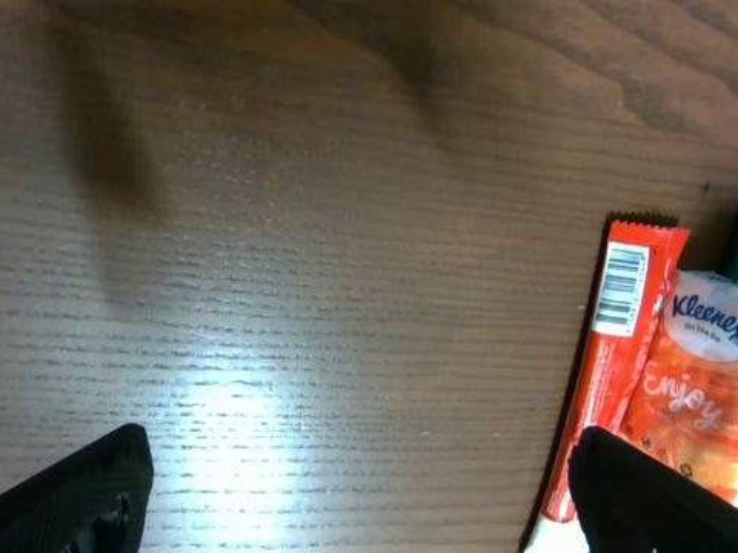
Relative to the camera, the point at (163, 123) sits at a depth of 129 mm.
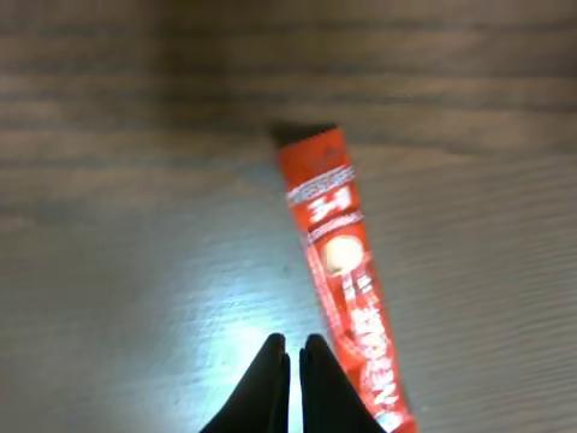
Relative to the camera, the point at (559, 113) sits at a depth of 175 mm.
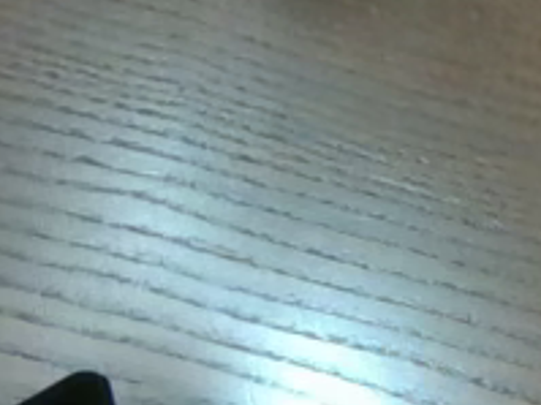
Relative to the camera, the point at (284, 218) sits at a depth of 217 mm.
